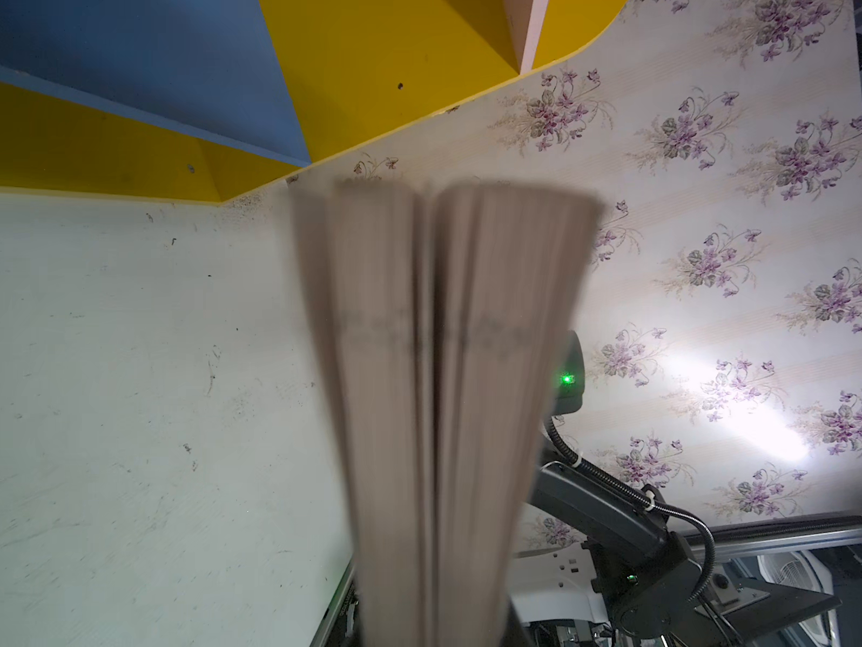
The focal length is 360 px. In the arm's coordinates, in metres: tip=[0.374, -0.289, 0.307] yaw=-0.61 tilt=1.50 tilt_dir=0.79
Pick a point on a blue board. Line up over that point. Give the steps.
Blue board: pixel (151, 65)
Spot straight below the gripper: left of the image
Error right in the image ≈ -0.142 m, after correcting for the viewing angle (in raw pixels, the point is right of the landing spot)
Error up in the image ≈ 0.246 m
Image right, in the arm's axes = (cos(yaw), sin(yaw)) = (cos(-0.61), sin(-0.61)) = (0.820, -0.573)
Image up, in the arm's axes = (-sin(yaw), cos(yaw)) = (0.573, 0.820)
Move = error right × image right + error up × image up = -0.142 × (0.820, -0.573) + 0.246 × (0.573, 0.820) = (0.025, 0.283) m
Goal = tip + move = (0.374, -0.289) + (0.025, 0.283) = (0.399, -0.006) m
Distance to move = √(0.025² + 0.283²) = 0.284 m
Lined up before moving (within 0.02 m)? 0.284 ≥ 0.02, so no
